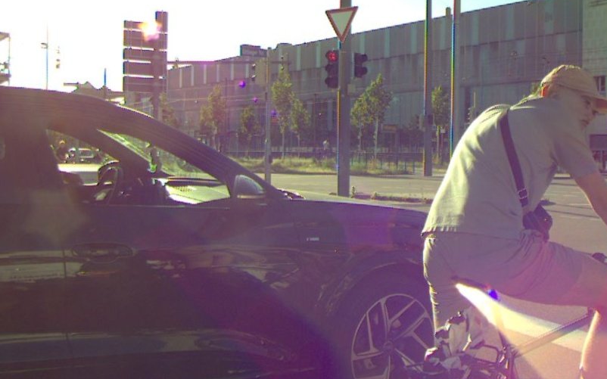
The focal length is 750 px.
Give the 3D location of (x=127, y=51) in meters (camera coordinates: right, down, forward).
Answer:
(-7.70, -5.80, 32.42)

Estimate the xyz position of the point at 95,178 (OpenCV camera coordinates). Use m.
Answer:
(-1.31, -0.07, 4.73)

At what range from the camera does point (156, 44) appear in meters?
32.9

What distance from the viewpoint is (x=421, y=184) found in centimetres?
260

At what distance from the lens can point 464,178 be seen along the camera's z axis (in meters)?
2.52

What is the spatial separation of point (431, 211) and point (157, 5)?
32.2 m

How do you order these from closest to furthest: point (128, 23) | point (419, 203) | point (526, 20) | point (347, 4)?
point (419, 203) → point (347, 4) → point (128, 23) → point (526, 20)

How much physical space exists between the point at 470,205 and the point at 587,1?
76953mm

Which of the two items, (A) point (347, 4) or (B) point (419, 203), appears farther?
(A) point (347, 4)

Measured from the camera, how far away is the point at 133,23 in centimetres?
3247

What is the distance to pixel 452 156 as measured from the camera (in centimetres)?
262

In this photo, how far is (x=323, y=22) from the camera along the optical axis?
16.2 metres

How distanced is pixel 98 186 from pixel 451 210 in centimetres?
265

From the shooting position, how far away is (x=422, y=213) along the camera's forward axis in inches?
104

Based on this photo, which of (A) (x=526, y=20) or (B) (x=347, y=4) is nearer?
(B) (x=347, y=4)

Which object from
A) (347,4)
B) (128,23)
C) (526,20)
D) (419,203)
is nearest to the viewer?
(419,203)

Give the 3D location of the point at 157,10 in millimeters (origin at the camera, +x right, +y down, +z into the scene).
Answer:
(-6537, -7699, 32901)

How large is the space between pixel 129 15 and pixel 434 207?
104ft

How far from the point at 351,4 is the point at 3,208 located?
13.6 metres

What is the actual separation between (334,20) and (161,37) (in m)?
18.5

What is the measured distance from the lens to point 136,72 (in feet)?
107

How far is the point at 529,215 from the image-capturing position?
2705 millimetres
